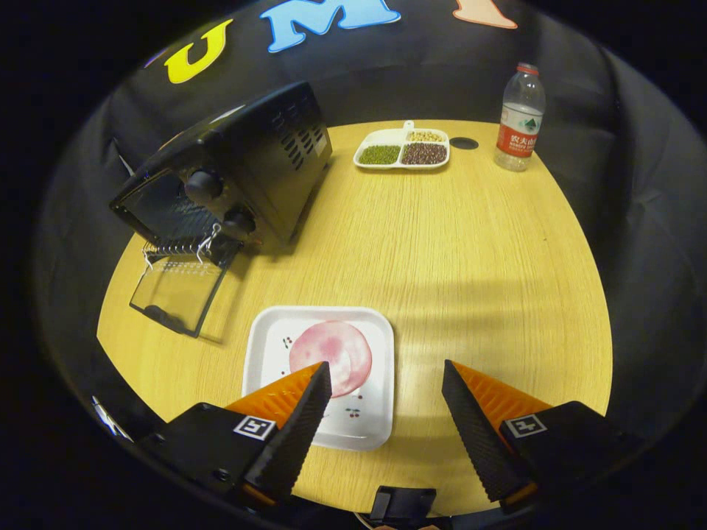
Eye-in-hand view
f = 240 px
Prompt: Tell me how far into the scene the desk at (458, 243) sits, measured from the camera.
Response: 9.6 inches

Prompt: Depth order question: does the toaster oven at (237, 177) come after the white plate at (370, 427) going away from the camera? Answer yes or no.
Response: Yes

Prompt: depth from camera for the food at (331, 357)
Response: 7.8 inches

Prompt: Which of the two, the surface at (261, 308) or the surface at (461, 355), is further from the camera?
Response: The surface at (261, 308)

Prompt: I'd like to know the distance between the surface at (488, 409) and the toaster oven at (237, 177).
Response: 10.3 inches

